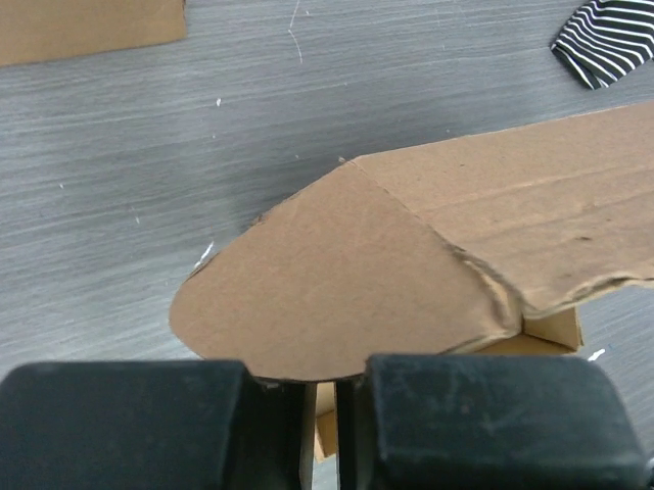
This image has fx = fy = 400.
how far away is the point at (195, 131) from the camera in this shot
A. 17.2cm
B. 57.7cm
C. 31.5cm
C
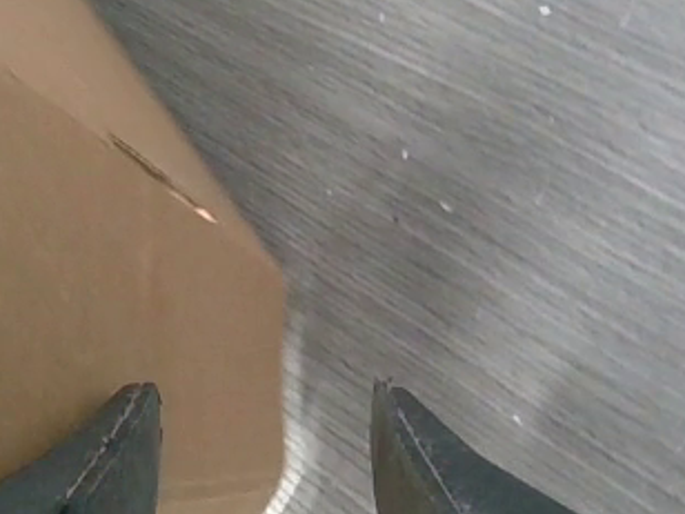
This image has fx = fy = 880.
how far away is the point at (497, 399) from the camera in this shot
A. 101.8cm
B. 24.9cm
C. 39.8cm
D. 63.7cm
B
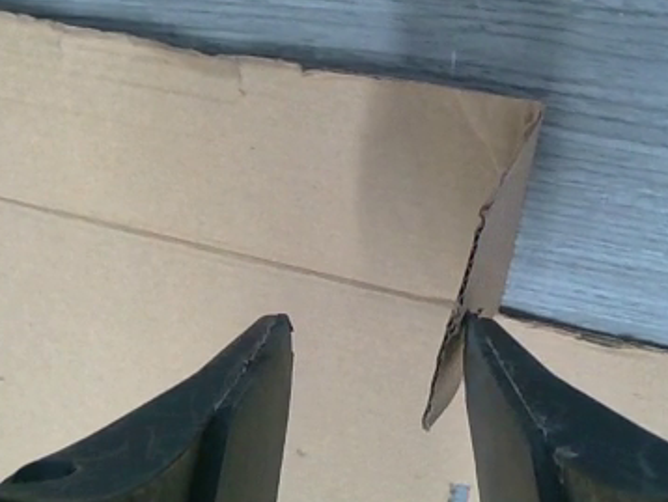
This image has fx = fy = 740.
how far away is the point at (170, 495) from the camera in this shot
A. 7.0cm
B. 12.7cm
A
